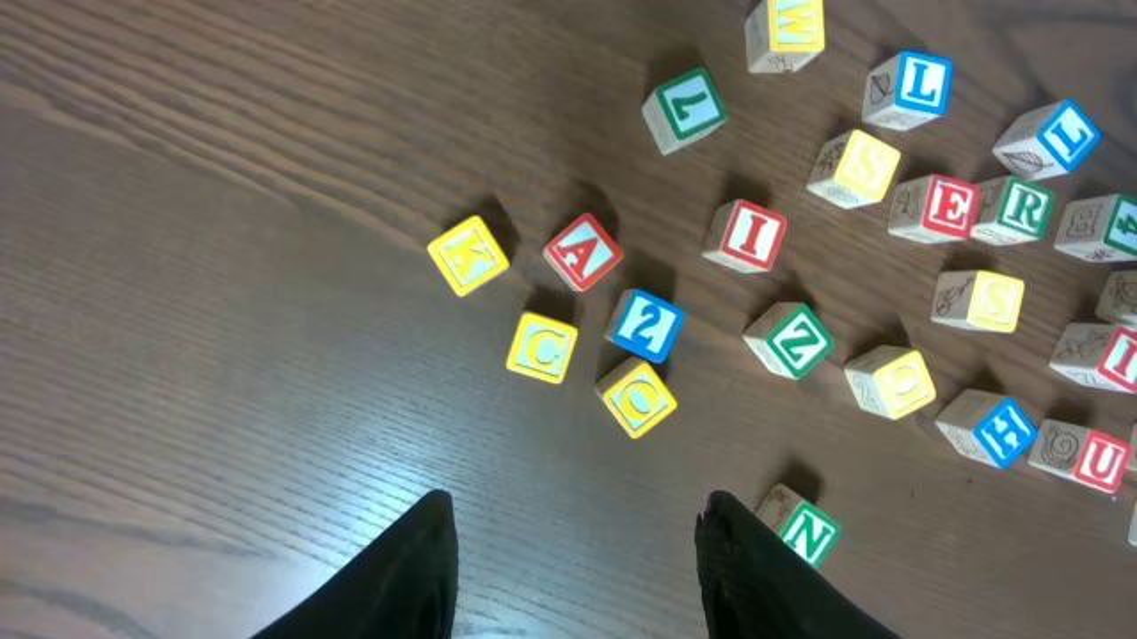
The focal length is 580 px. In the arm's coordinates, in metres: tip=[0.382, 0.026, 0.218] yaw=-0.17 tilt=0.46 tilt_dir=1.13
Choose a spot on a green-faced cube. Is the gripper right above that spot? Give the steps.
Green-faced cube: pixel (684, 114)
Going straight down, the gripper lands at: (516, 374)
Gap right in the image ≈ 0.082 m
Gap up in the image ≈ 0.137 m
Image right, in the arm's axes = (cos(yaw), sin(yaw)) = (cos(-0.17), sin(-0.17)) = (0.986, -0.169)
Image up, in the arm's axes = (-sin(yaw), cos(yaw)) = (0.169, 0.986)
Move = gap right × image right + gap up × image up = 0.082 × (0.986, -0.169) + 0.137 × (0.169, 0.986) = (0.104, 0.121) m
Goal = tip + move = (0.382, 0.026) + (0.104, 0.121) = (0.486, 0.147) m
Length of the move = √(0.104² + 0.121²) = 0.160 m
Lined up (within 0.02 m)? 0.160 ≥ 0.02, so no
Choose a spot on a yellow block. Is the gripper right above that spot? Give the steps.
Yellow block: pixel (468, 256)
Going straight down, the gripper lands at: (516, 374)
Gap right in the image ≈ -0.026 m
Gap up in the image ≈ 0.062 m
Image right, in the arm's axes = (cos(yaw), sin(yaw)) = (cos(-0.17), sin(-0.17)) = (0.986, -0.169)
Image up, in the arm's axes = (-sin(yaw), cos(yaw)) = (0.169, 0.986)
Move = gap right × image right + gap up × image up = -0.026 × (0.986, -0.169) + 0.062 × (0.169, 0.986) = (-0.015, 0.066) m
Goal = tip + move = (0.382, 0.026) + (-0.015, 0.066) = (0.367, 0.092) m
Length of the move = √((-0.015)² + 0.066²) = 0.068 m
Lined up (within 0.02 m)? 0.068 ≥ 0.02, so no
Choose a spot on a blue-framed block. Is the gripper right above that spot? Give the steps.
Blue-framed block: pixel (636, 345)
Going straight down, the gripper lands at: (516, 374)
Gap right in the image ≈ 0.060 m
Gap up in the image ≈ 0.019 m
Image right, in the arm's axes = (cos(yaw), sin(yaw)) = (cos(-0.17), sin(-0.17)) = (0.986, -0.169)
Image up, in the arm's axes = (-sin(yaw), cos(yaw)) = (0.169, 0.986)
Move = gap right × image right + gap up × image up = 0.060 × (0.986, -0.169) + 0.019 × (0.169, 0.986) = (0.062, 0.009) m
Goal = tip + move = (0.382, 0.026) + (0.062, 0.009) = (0.444, 0.035) m
Length of the move = √(0.062² + 0.009²) = 0.063 m
Lined up (within 0.02 m)? 0.063 ≥ 0.02, so no
